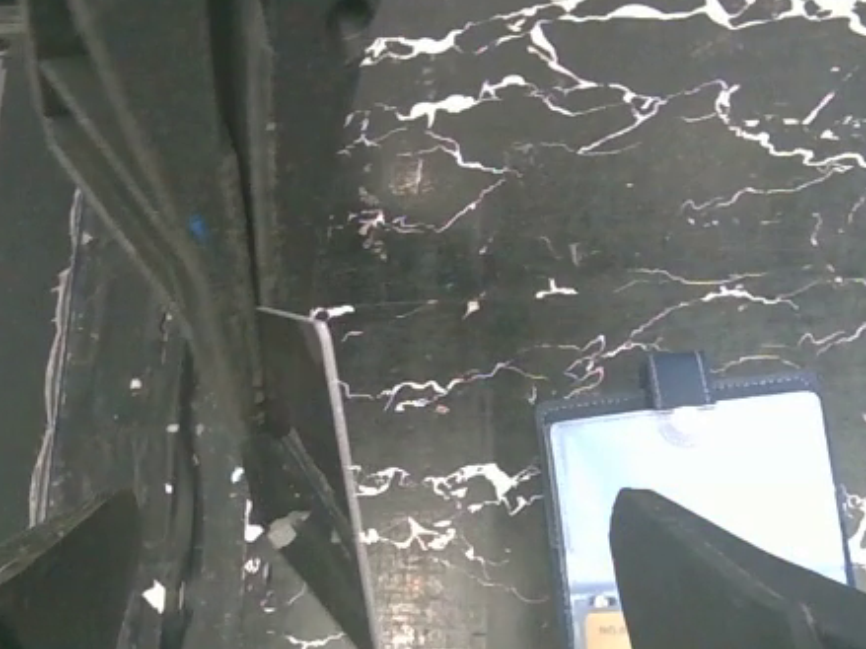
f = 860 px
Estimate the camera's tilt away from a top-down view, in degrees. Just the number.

22

